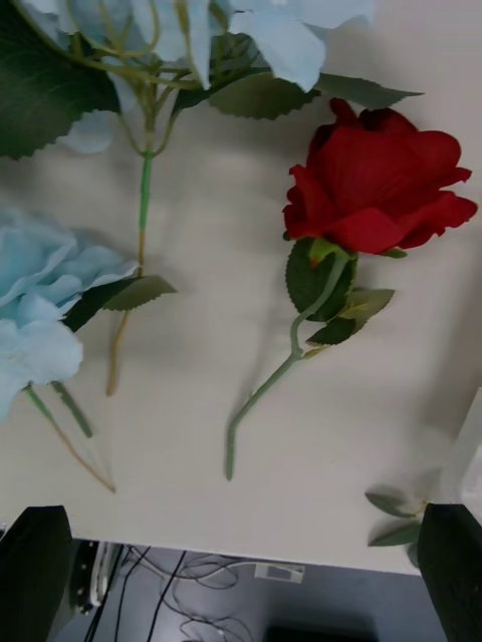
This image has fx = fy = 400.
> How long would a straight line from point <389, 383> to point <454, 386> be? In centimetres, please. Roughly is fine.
5 centimetres
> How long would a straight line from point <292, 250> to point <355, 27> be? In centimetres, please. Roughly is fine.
11 centimetres
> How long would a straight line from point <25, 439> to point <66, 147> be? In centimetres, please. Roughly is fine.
27 centimetres
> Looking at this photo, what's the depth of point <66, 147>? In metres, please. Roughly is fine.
0.23 metres
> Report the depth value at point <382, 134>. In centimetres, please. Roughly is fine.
16 centimetres
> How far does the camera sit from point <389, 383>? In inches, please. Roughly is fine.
11 inches
